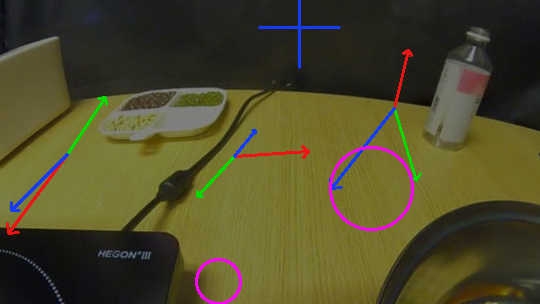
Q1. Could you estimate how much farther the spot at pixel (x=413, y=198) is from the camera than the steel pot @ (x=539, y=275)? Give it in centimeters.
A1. Approximately 13.0 cm

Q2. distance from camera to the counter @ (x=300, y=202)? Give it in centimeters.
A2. Approximately 27.8 cm

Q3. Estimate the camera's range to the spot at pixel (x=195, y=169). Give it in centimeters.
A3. Approximately 31.7 cm

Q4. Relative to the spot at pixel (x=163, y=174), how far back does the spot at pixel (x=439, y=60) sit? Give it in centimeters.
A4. Approximately 16.9 cm

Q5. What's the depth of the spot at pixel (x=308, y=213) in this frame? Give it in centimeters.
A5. Approximately 26.6 cm

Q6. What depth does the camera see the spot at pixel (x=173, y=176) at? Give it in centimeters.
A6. Approximately 28.1 cm

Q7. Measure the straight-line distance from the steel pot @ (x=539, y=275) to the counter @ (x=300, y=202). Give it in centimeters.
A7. Approximately 20.2 cm

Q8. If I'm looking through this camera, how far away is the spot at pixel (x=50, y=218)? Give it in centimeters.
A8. Approximately 26.2 cm

